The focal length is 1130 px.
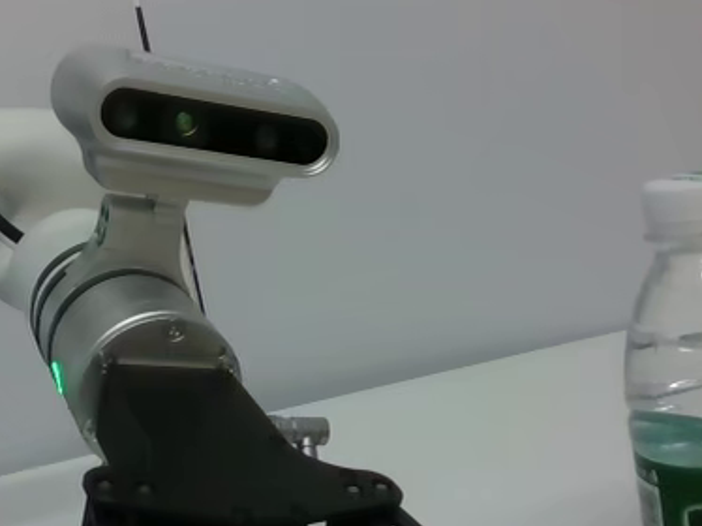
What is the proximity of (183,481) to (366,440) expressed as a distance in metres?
0.432

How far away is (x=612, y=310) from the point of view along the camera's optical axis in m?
0.877

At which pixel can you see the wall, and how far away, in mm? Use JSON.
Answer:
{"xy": [466, 0], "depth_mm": 819}

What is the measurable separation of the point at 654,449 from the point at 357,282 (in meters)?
0.447

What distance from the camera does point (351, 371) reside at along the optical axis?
2.797 ft

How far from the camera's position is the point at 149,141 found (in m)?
0.358

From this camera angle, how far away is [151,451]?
313 millimetres

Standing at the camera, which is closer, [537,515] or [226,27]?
[537,515]

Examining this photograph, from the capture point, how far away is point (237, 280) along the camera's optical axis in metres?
0.825

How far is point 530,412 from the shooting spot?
73.1 centimetres

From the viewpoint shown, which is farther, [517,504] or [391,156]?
[391,156]

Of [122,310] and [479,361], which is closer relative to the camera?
[122,310]

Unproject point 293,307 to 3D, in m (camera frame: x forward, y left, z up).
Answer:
(0.836, 0.042, -0.033)

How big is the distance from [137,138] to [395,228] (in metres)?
0.492

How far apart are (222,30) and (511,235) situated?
0.846 feet

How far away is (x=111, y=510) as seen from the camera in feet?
0.947

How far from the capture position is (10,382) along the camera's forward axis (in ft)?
2.614

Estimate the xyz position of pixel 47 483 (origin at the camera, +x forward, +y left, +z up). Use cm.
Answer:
(74.8, 20.3, -14.8)
